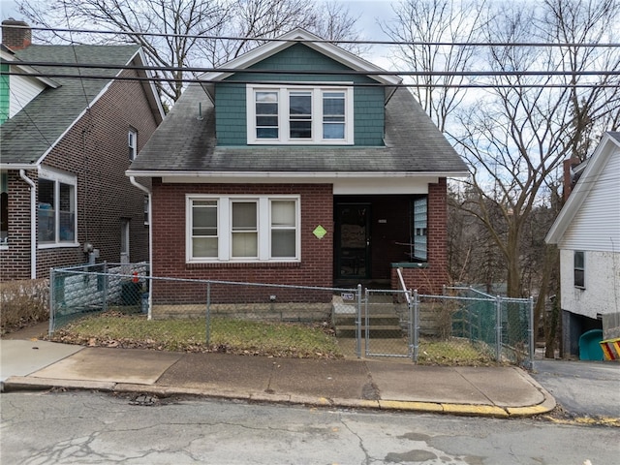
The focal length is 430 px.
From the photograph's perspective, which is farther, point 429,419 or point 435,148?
point 435,148

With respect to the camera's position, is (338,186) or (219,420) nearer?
(219,420)

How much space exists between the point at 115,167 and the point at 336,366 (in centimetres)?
1155

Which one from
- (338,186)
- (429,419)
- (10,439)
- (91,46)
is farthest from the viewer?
(91,46)

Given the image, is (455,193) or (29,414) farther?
(455,193)

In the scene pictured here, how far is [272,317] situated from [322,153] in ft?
13.5

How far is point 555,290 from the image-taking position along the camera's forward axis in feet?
82.7

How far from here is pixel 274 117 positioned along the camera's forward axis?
10.9m

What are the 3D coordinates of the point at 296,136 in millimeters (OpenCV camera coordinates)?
(-331, -2443, 11000)

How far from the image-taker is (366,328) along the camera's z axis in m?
7.55

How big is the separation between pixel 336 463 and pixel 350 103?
28.8 ft

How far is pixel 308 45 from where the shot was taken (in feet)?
36.1

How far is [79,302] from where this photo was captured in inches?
374

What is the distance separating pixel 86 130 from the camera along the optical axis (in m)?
12.9

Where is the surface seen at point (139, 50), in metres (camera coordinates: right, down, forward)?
(-6.34, -6.77, 16.17)

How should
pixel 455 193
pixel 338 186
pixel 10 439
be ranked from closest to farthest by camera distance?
pixel 10 439 < pixel 338 186 < pixel 455 193

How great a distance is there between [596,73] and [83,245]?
13.1 m

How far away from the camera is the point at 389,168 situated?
32.8 ft

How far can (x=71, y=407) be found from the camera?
5.14 meters

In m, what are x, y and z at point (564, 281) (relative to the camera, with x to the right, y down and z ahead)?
(11.45, 2.20, 19.55)

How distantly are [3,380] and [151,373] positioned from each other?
1.85 m

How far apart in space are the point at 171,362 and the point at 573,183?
60.1 feet

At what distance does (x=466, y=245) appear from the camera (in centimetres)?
2711
